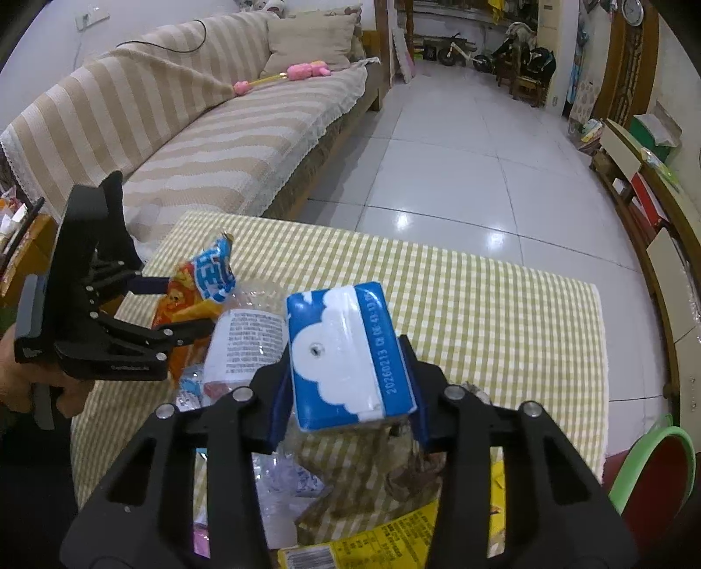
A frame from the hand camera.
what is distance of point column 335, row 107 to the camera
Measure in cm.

76.1

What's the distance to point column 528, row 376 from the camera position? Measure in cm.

17.3

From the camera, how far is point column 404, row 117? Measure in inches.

56.7

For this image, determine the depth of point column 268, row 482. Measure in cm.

11.7

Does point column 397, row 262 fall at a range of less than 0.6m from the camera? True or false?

True.

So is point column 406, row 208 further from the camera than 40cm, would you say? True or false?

True.

